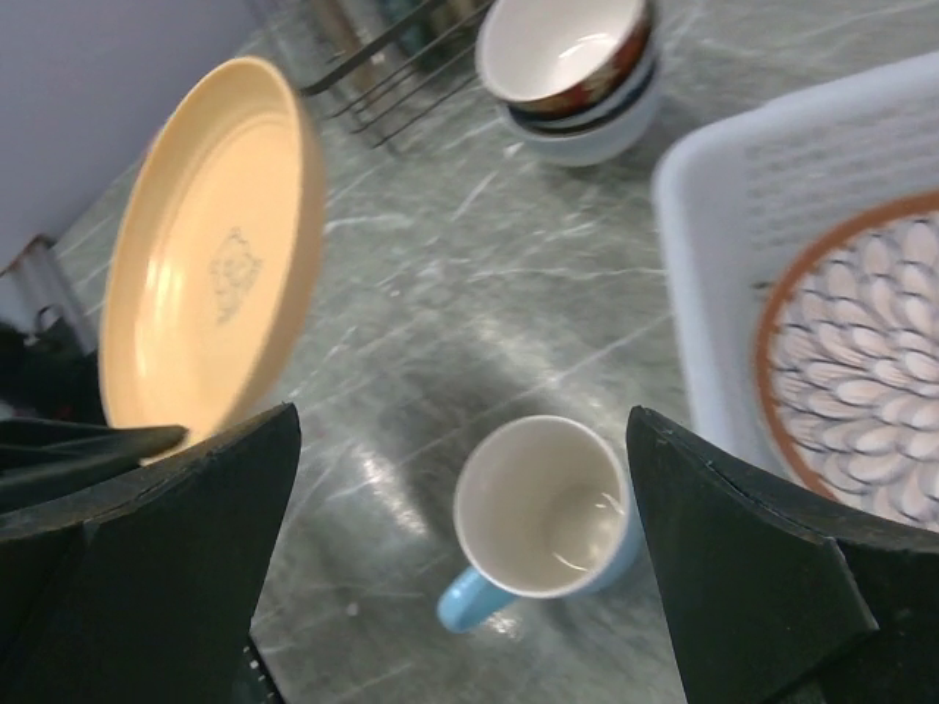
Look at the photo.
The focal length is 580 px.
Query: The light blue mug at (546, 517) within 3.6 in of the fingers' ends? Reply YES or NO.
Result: NO
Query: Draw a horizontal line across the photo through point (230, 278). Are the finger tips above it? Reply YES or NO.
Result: NO
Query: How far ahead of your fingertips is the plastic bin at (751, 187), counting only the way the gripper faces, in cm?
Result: 19.3 cm
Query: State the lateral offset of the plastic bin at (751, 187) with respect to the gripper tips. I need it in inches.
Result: right by 6.1 in
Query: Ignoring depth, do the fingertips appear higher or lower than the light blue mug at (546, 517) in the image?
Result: higher
